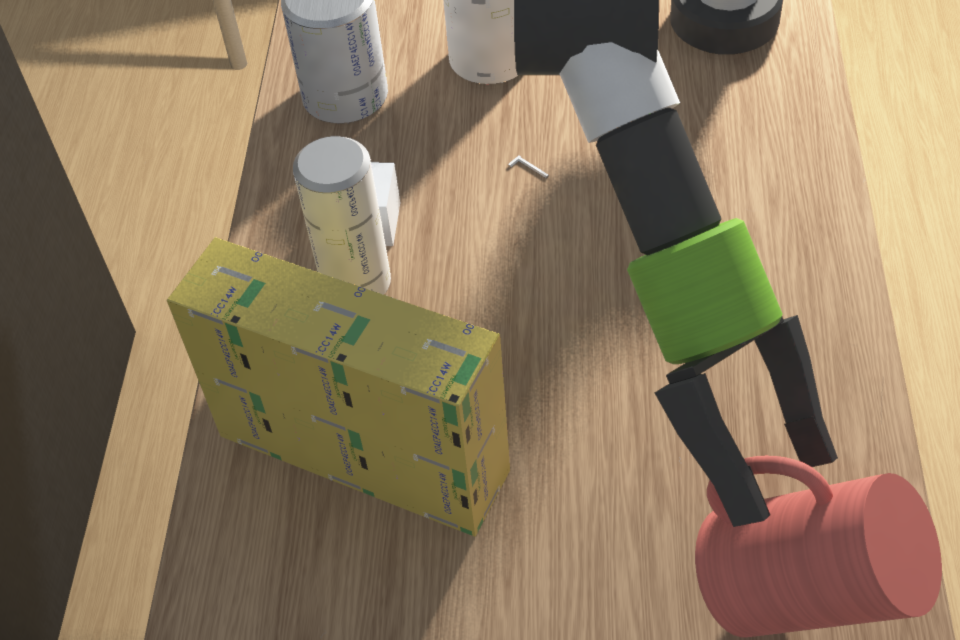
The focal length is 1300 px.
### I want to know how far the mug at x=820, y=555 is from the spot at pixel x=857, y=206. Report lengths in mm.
388

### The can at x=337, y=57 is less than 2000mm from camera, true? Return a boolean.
true

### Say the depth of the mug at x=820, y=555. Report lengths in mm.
706

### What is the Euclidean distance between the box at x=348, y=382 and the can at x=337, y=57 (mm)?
367

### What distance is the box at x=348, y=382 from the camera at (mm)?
767

